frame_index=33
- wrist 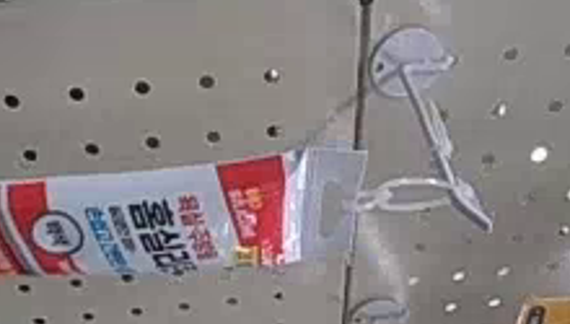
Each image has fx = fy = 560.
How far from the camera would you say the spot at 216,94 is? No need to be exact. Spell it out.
Two hundred fifty-seven millimetres.
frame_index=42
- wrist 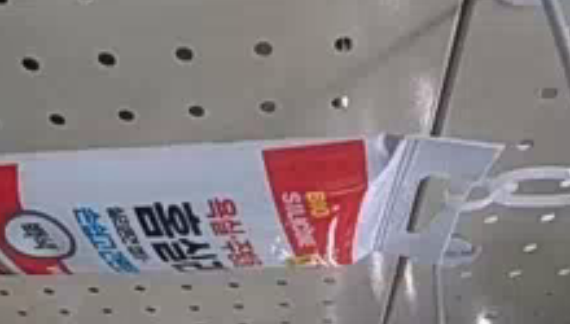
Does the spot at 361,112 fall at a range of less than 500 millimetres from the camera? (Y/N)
Y.
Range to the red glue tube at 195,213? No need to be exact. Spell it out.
One hundred fifteen millimetres.
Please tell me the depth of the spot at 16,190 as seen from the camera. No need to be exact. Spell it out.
One hundred fourteen millimetres.
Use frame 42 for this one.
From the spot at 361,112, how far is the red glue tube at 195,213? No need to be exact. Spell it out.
One hundred thirty millimetres.
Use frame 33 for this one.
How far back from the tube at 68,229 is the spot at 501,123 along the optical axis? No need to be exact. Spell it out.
One hundred twenty millimetres.
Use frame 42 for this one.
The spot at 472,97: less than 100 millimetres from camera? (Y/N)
N.
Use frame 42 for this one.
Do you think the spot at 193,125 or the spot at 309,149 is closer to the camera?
The spot at 309,149.
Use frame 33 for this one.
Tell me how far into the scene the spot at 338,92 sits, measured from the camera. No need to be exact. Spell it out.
Two hundred sixty-five millimetres.
